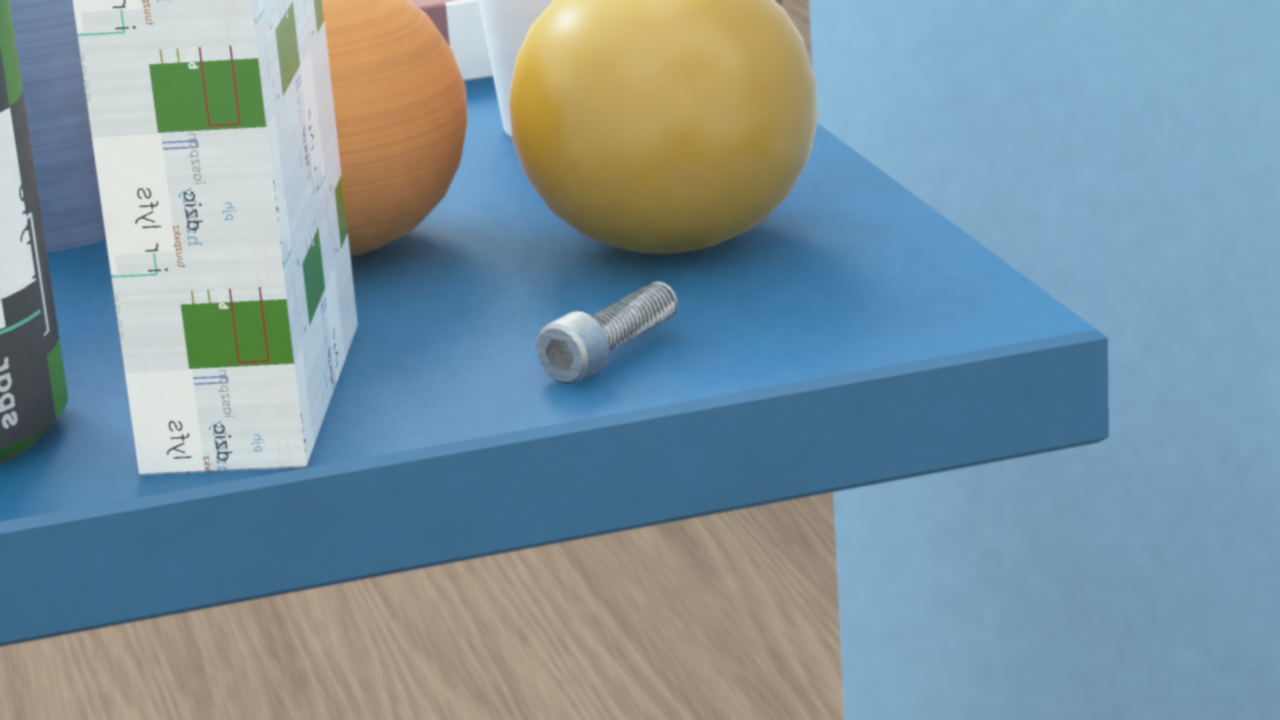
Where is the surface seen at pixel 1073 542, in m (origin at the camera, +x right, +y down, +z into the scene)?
(0.184, 0.077, 1.252)

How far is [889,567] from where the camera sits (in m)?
1.495

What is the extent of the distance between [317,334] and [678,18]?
0.435 feet

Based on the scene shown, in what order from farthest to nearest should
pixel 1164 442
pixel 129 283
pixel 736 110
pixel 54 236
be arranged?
pixel 1164 442
pixel 54 236
pixel 736 110
pixel 129 283

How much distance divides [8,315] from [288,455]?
0.072m

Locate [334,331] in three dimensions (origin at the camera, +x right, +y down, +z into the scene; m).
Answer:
(-0.074, -0.007, 0.717)

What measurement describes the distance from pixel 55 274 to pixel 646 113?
17.9cm

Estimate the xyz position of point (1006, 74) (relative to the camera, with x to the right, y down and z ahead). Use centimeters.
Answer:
(15.4, -12.0, 123.8)

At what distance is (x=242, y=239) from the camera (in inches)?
25.57

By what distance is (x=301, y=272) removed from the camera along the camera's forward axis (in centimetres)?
67.5

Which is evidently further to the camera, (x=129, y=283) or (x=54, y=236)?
(x=54, y=236)

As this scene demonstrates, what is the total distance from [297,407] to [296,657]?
1.328m

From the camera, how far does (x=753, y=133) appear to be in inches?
29.75

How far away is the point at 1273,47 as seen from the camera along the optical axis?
3.296ft

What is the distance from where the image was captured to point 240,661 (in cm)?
196.9

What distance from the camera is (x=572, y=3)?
30.24 inches

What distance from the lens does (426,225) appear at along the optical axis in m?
0.829

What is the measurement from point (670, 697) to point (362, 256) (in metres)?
1.103

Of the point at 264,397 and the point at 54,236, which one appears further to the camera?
the point at 54,236

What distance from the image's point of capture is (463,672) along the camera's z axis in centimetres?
193.1

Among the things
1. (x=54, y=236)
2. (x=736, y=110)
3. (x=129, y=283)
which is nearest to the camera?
(x=129, y=283)

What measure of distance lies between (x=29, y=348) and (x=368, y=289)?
12.4 centimetres
